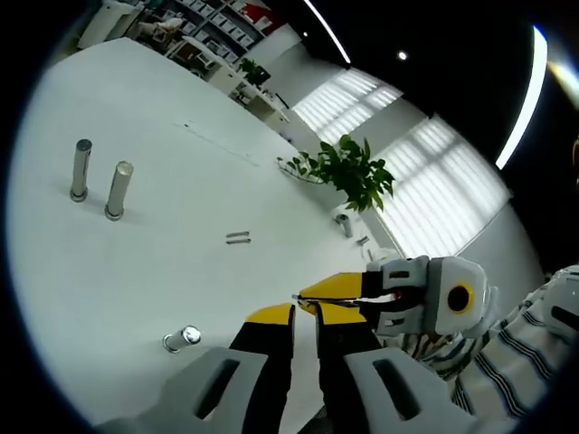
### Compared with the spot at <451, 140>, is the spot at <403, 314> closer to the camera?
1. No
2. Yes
2. Yes

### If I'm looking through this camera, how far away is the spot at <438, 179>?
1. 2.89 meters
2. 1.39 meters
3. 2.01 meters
3. 2.01 meters

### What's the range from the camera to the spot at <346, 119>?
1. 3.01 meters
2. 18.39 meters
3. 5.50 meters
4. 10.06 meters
1. 3.01 meters

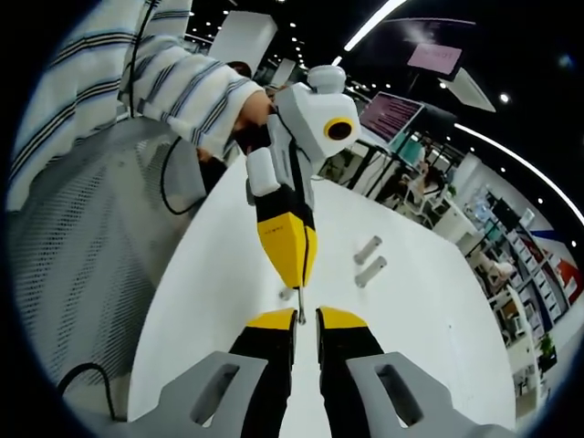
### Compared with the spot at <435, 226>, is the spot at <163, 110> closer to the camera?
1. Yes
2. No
1. Yes

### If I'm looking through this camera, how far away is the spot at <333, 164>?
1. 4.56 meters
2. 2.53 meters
2. 2.53 meters

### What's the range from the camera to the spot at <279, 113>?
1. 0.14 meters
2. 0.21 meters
1. 0.14 meters

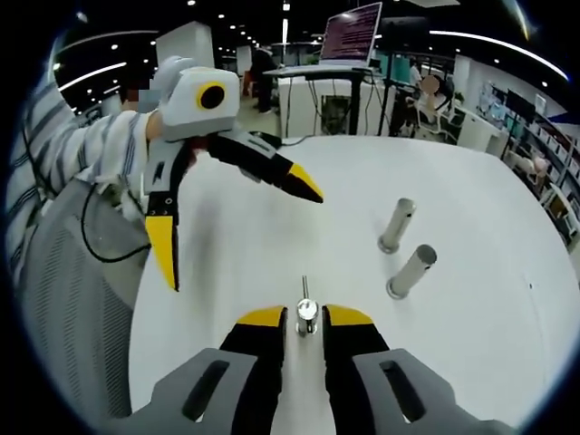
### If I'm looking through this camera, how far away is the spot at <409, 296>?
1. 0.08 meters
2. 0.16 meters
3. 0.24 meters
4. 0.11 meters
2. 0.16 meters

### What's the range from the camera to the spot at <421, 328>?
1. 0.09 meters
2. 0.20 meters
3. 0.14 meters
3. 0.14 meters

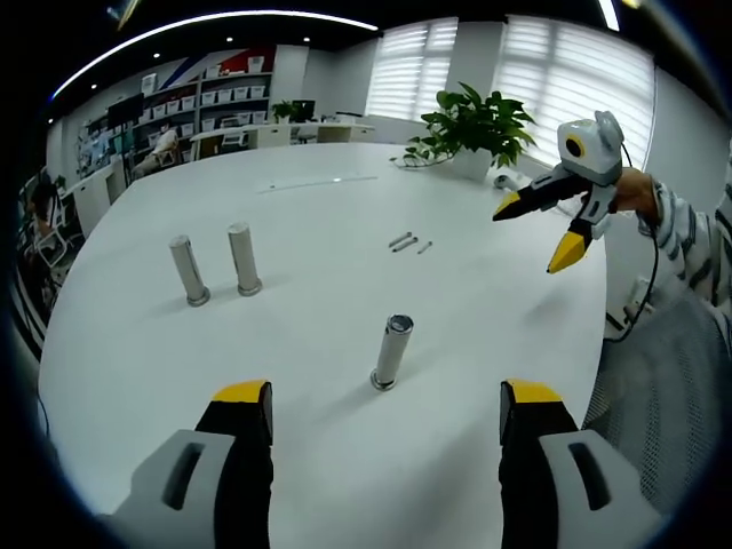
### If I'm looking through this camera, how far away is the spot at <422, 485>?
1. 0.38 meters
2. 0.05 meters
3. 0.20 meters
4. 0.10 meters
4. 0.10 meters

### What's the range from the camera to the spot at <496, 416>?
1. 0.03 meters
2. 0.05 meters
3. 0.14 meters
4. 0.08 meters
3. 0.14 meters

